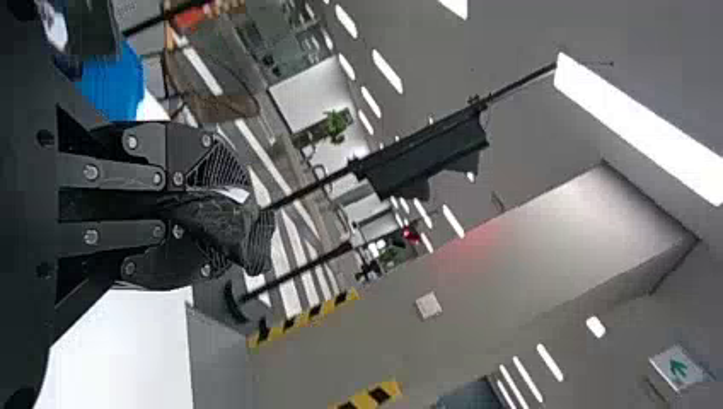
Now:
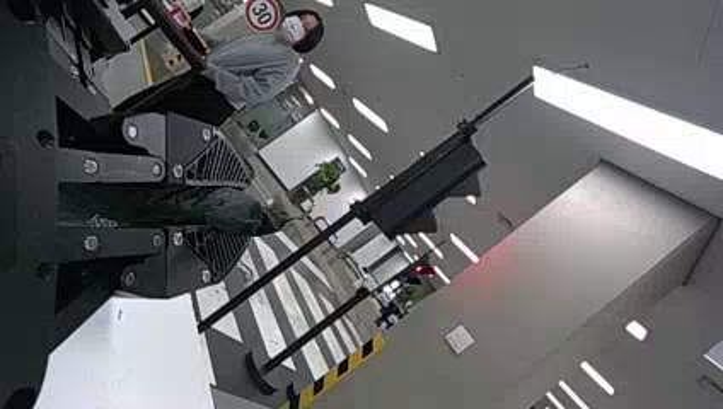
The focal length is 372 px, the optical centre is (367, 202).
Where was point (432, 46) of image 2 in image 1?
[462, 12]
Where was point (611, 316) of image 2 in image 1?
[574, 309]
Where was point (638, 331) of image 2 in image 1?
[597, 328]
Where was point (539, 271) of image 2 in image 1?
[517, 257]
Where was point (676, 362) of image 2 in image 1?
[624, 360]
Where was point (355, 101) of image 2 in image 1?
[375, 53]
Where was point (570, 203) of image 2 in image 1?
[563, 197]
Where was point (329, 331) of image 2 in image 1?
[309, 276]
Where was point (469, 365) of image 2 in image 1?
[433, 329]
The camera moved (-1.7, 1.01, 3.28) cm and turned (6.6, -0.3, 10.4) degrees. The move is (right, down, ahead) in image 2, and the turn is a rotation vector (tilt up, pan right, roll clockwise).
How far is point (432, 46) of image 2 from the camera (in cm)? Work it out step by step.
Match in image 1: (462, 12)
Lens distortion: small
With the camera's turn undone = (462, 12) rotated by (-6.6, 0.3, -10.4) degrees = (429, 50)
Parallax in y = 50 − 46 = 4 px, too small to triangulate
Estimated depth ≈ 346.1 cm
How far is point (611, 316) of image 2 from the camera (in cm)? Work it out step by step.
Match in image 1: (574, 309)
Lens distortion: small
With the camera's turn undone = (574, 309) rotated by (-6.6, 0.3, -10.4) degrees = (604, 316)
Parallax in x = 604 − 611 = -7 px, too small to triangulate
Estimated depth ≈ 214.1 cm
